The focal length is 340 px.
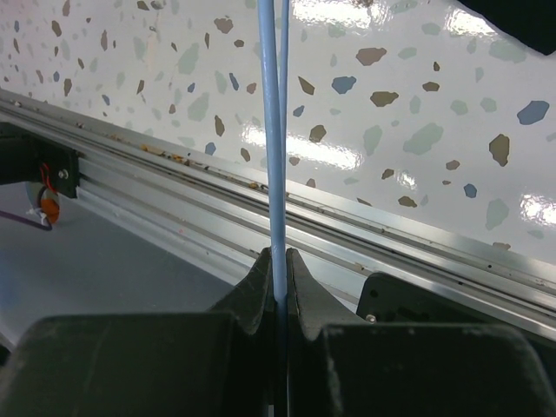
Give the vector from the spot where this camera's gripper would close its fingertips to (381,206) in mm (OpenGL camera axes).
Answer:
(75, 24, -112)

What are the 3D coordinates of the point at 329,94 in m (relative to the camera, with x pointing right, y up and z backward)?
(0.034, 0.091, -0.260)

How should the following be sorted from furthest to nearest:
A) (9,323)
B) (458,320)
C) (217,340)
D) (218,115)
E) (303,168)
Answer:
(9,323), (218,115), (303,168), (458,320), (217,340)

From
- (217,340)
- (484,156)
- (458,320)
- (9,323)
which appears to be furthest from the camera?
(9,323)

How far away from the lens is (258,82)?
288 millimetres

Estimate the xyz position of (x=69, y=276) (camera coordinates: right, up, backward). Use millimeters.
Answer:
(-355, -103, -556)

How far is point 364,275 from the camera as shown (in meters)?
0.284

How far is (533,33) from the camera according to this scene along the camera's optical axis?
18.9 cm

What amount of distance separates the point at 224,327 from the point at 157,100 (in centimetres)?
36.7

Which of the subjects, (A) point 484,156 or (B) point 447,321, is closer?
(A) point 484,156

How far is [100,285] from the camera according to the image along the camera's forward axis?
51.0 centimetres

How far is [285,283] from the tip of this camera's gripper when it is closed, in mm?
49

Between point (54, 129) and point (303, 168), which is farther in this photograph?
point (54, 129)

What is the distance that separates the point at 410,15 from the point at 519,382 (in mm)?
244

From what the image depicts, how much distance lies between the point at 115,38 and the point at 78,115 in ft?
0.416

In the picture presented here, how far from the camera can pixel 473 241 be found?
235 mm

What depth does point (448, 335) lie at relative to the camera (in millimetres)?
33

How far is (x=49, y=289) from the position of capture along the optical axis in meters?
0.611

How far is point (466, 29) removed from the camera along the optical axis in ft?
0.674

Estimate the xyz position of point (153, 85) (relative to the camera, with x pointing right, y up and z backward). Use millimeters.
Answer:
(-137, 133, -352)

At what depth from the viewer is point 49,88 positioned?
17.90 inches

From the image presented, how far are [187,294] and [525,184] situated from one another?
1.149 feet

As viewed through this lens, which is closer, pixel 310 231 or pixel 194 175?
pixel 310 231

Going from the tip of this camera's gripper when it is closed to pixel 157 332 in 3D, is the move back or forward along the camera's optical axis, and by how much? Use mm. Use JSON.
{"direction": "back", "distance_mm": 117}

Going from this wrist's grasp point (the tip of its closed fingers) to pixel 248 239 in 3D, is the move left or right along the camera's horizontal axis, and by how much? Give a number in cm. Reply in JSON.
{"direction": "left", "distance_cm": 3.5}

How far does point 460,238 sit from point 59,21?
49.5 centimetres
